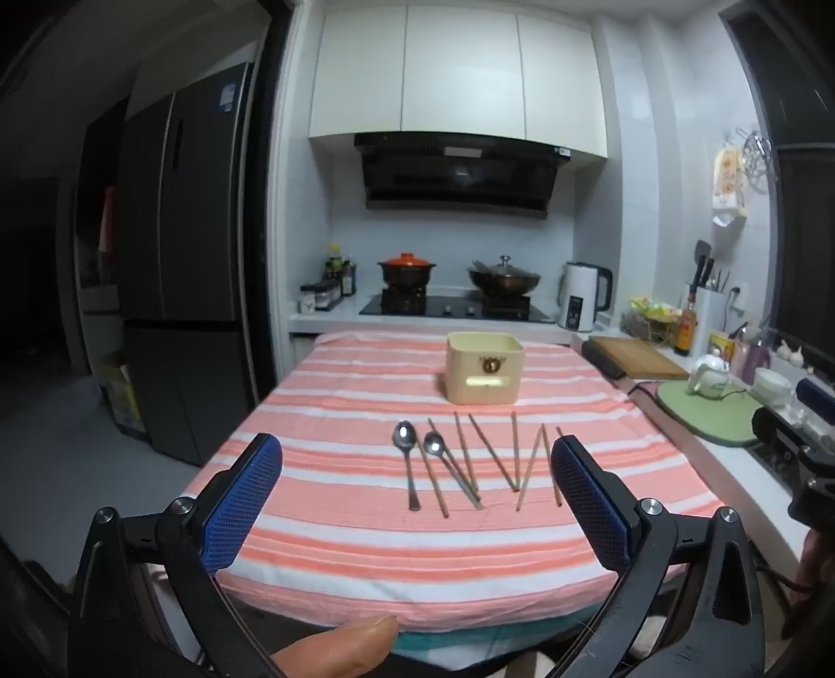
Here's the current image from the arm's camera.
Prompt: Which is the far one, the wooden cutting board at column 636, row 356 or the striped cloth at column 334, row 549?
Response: wooden cutting board

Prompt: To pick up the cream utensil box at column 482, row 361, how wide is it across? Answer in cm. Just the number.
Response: 16.5

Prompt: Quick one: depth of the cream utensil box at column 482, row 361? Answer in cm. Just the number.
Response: 65.5

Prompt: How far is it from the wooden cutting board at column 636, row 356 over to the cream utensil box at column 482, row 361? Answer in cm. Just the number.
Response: 50.5

